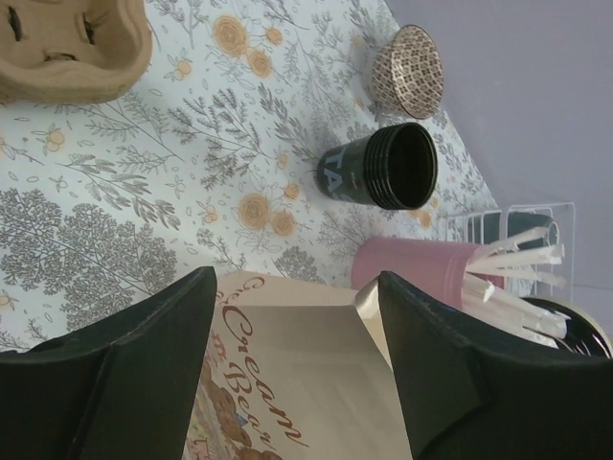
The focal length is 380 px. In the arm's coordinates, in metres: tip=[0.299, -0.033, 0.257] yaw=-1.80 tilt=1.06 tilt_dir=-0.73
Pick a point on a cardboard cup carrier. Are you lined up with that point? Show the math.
Cardboard cup carrier: at (68, 48)
Spot straight below the gripper: (122, 252)
Offset right in the picture ≈ -0.048 m
Offset up in the picture ≈ 0.150 m
Picture right, in the arm's axes = (cos(yaw), sin(yaw)) = (cos(-1.80), sin(-1.80)) = (-0.227, -0.974)
Picture up, in the arm's axes = (-sin(yaw), cos(yaw)) = (0.974, -0.227)
Move = offset right * picture right + offset up * picture up = -0.048 * (-0.227, -0.974) + 0.150 * (0.974, -0.227) = (0.157, 0.013) m
Goal = tip + move = (0.299, -0.033) + (0.157, 0.013) = (0.456, -0.020) m
Distance to move = sqrt(0.157^2 + 0.013^2) = 0.158 m
Lined up (within 0.02 m)? 0.158 >= 0.02, so no
